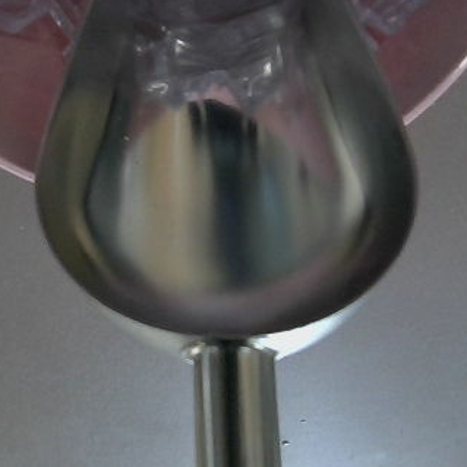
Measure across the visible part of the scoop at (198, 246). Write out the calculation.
Physical size ≈ 7.6 cm
Edges: (37, 190), (355, 301)
Size in the image = √((355 − 37)² + (301 − 190)²) = 337 px
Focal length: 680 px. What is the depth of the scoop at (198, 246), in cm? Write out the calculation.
Distance from the camera = focal length × physical size / size in the image = 680 × 7.6 / 337 = 15.3 cm
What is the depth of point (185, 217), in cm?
14.3
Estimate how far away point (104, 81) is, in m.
0.16
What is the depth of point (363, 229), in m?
0.15
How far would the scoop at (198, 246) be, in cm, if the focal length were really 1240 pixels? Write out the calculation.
Distance from the camera = focal length × physical size / size in the image = 1240 × 7.6 / 337 = 28.0 cm
